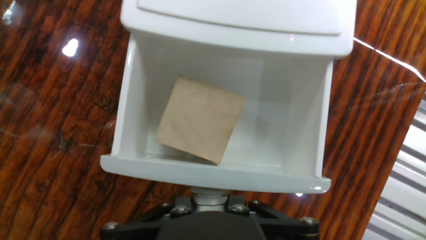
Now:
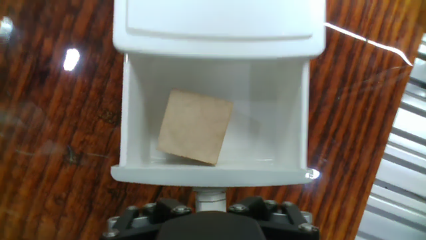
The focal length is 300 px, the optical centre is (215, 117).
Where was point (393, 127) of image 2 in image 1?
[402, 144]
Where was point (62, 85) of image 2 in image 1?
[59, 65]
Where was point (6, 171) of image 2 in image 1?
out of view
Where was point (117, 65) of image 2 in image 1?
[120, 51]
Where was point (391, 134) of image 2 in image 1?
[400, 151]
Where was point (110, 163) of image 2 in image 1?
[101, 152]
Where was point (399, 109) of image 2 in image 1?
[411, 126]
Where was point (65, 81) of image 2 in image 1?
[63, 62]
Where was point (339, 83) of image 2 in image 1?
[351, 92]
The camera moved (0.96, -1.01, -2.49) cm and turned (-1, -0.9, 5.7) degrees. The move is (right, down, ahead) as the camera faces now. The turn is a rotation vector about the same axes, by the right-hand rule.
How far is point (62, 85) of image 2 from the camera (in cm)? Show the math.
In image 1: (59, 65)
Lens distortion: small
With the camera's turn undone = (59, 65) rotated by (1, 0.9, -5.7) degrees = (60, 76)
Disparity in y = 76 - 85 = -9 px, too small to triangulate
Depth ≈ 42.6 cm
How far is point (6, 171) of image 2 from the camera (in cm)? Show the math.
In image 1: out of view, so can't triangulate
Depth ≈ 42.1 cm
